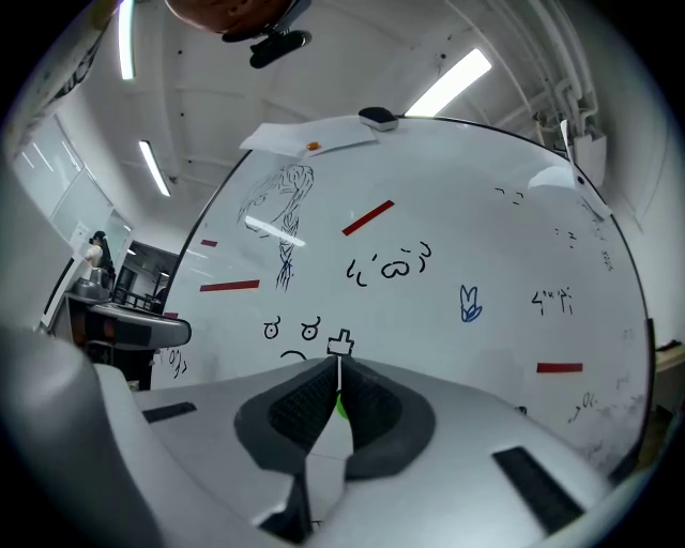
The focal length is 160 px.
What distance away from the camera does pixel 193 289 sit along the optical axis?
21.9 centimetres

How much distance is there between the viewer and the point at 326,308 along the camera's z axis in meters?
0.162

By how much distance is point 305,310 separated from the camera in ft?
0.543

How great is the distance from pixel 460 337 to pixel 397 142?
357mm

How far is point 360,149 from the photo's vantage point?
0.274 metres

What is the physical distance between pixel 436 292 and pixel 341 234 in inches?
4.91

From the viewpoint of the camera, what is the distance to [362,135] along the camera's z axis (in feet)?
0.969

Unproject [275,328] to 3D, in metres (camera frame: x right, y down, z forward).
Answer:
(-0.073, 0.057, 0.164)

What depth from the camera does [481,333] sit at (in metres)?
0.120

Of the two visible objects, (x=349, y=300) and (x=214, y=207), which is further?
(x=214, y=207)

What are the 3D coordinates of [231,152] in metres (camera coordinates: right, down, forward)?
(-1.970, -2.185, 2.116)

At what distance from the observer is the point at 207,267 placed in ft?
0.755

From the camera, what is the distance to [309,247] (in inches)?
7.77

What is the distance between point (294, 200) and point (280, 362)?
23.1 centimetres

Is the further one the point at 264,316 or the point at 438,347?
the point at 264,316

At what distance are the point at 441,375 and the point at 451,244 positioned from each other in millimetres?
136

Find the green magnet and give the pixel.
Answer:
[340, 406]

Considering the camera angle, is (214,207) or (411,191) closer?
(411,191)
